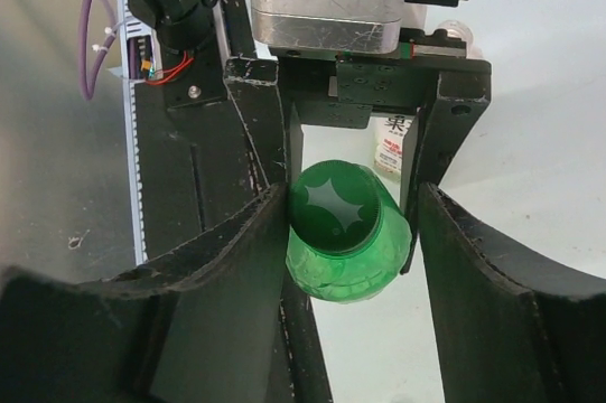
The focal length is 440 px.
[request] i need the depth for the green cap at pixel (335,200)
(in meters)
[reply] 0.135 meters
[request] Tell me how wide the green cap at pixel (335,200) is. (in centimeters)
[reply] 2.8 centimeters
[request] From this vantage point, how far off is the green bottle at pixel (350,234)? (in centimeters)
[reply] 13.5 centimeters
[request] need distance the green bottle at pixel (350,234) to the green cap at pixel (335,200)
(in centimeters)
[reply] 1.1 centimeters
